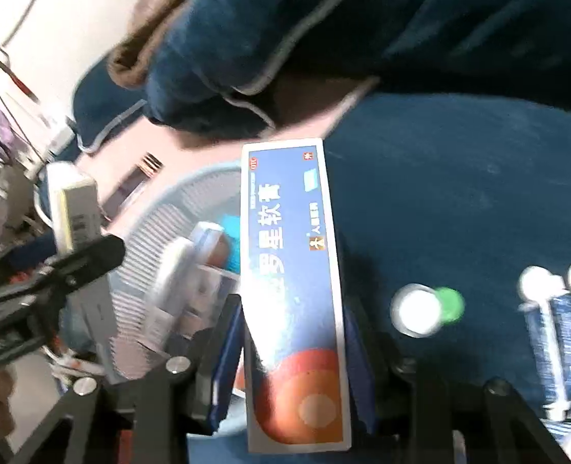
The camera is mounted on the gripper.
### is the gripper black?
yes, it's black

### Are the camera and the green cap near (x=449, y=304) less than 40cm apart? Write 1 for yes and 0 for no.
1

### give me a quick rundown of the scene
A black gripper is at a long blue and white box with Chinese text and an orange patch near the bottom. Behind it is a pale round container with several items inside, next to dark blue fabric with a white and green item and other small things on it. The background is blurry, with more clutter off to the left.

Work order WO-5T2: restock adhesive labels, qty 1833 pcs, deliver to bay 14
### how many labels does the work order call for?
The work order calls for 1833 pcs.

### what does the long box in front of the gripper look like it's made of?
It looks like thin printed cardboard.

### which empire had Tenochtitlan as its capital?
the Aztec Empire

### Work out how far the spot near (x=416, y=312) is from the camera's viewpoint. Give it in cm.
23.2

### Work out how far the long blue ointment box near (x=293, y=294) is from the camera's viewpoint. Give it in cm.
11.8

